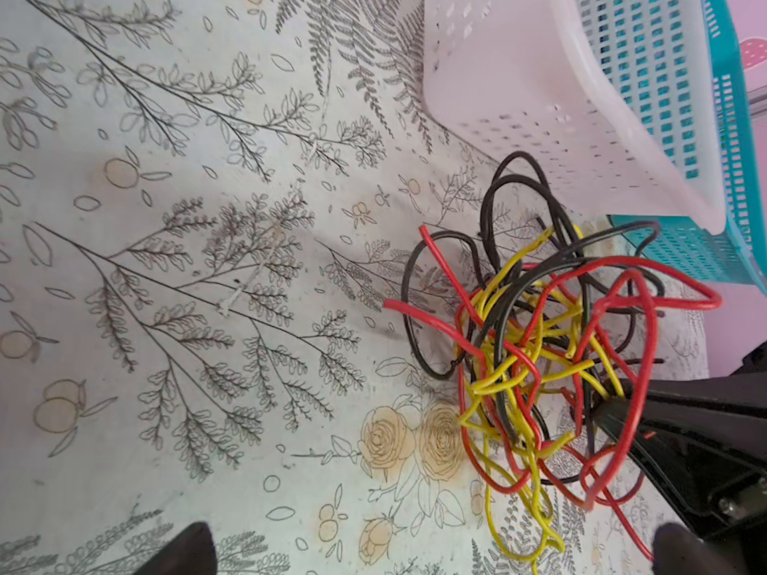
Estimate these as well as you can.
The horizontal direction the white perforated plastic basket near column 564, row 10 must move in the image to reach the teal basket near column 737, row 253 is right.
The answer for where the teal basket near column 737, row 253 is vertically in the image relative to the white perforated plastic basket near column 564, row 10 is down.
Judged by distance to the camera, the teal basket near column 737, row 253 versus the white perforated plastic basket near column 564, row 10 is farther.
